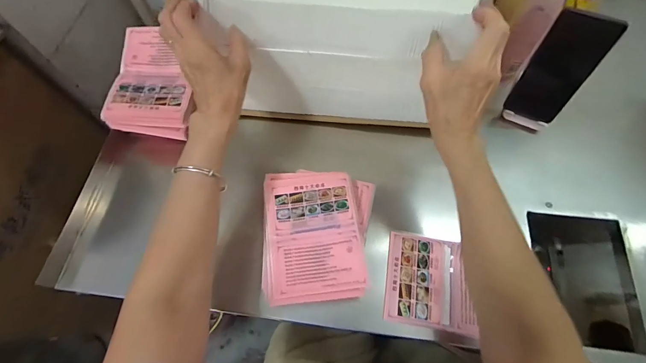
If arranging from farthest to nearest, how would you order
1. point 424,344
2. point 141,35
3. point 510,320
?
point 424,344 → point 141,35 → point 510,320

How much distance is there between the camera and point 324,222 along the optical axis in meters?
0.46

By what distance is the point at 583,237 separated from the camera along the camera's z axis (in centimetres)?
56.8

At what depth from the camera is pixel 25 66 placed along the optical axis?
23.22 inches

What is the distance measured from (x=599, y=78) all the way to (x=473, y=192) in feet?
1.58

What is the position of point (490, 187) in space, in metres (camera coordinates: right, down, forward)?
(0.172, 0.006, 0.329)

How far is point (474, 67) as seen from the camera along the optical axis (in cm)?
31.3

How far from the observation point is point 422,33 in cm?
38.0

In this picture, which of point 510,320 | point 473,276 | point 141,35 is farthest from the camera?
point 141,35

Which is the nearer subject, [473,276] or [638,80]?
[473,276]

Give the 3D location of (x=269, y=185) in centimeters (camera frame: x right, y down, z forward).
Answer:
(-7.9, 0.6, 47.6)

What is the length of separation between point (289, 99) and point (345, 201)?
0.646 feet

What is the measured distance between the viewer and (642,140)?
0.52 meters

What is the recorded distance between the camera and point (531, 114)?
1.689ft

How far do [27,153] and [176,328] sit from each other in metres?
0.58

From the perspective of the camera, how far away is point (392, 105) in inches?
19.94

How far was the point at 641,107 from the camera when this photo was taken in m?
0.54

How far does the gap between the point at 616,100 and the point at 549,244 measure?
27.7cm

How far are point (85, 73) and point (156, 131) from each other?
0.40m

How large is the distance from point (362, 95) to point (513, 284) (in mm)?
337

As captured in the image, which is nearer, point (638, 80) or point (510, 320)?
point (510, 320)

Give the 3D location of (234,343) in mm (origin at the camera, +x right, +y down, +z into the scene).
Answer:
(-279, 514, 1013)
